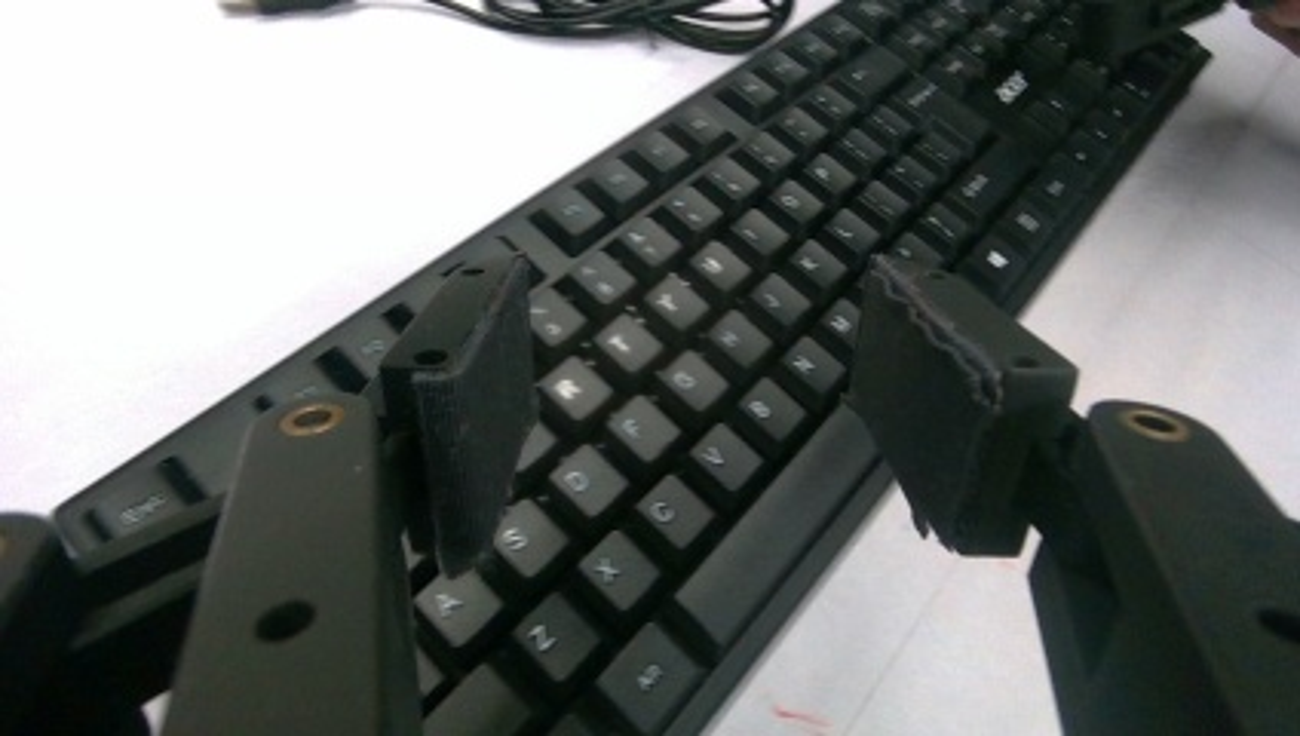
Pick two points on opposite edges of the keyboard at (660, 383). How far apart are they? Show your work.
Actual size ≈ 13.1 cm
Edge pixels: (536, 193), (800, 596)
Apparent size = √((800 - 536)² + (596 - 193)²) = 482 px
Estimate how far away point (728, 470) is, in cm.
16.1
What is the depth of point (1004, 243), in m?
0.214
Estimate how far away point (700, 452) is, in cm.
16.2
